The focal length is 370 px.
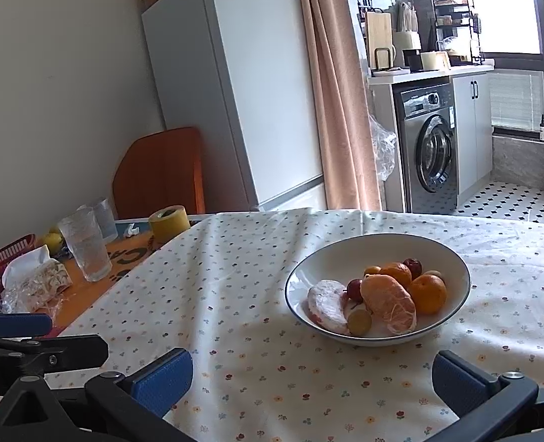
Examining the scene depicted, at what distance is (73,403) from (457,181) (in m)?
2.42

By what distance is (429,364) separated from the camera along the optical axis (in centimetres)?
31.1

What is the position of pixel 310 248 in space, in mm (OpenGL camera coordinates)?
(58, -41, -564)

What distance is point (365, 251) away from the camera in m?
0.48

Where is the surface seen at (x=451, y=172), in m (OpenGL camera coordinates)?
(1.077, 0.317, -2.071)

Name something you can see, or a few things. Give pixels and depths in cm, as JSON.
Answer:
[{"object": "fruits", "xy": [381, 300], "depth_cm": 36.4}, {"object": "bowl", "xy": [451, 261], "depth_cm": 40.1}]

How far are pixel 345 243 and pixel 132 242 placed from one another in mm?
510

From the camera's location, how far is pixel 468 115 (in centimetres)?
215.7

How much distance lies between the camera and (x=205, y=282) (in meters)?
0.53

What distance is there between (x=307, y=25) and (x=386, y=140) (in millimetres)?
636

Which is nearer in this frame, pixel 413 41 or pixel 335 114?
pixel 335 114

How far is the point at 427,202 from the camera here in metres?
1.95

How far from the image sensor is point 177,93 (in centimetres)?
137.7

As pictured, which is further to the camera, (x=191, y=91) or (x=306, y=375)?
(x=191, y=91)

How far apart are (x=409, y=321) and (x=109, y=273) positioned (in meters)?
0.56

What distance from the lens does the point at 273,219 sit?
2.354ft

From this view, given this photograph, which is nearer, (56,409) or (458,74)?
(56,409)

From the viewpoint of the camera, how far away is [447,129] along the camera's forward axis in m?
1.97
